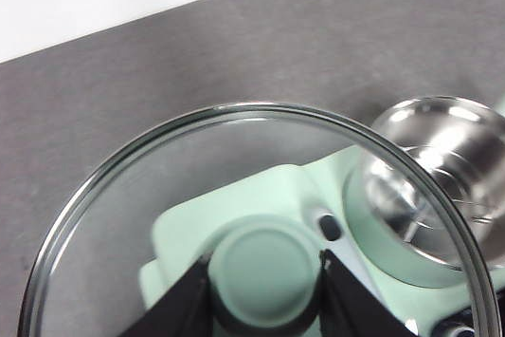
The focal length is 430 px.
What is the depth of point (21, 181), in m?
0.505
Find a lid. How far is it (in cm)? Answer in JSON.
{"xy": [243, 184], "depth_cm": 41.6}
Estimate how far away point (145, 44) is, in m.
0.596
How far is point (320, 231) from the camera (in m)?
0.356
